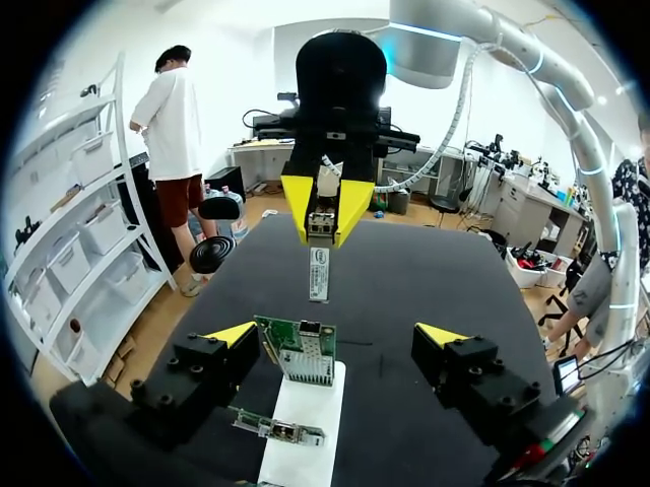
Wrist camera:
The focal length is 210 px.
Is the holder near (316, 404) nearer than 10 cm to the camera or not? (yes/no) no
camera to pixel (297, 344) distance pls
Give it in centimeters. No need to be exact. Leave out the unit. 17
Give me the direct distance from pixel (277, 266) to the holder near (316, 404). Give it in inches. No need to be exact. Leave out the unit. 11
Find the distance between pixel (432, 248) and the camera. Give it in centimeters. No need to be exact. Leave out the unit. 49
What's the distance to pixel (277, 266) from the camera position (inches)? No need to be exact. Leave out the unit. 17
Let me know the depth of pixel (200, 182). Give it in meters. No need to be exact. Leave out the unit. 1.13
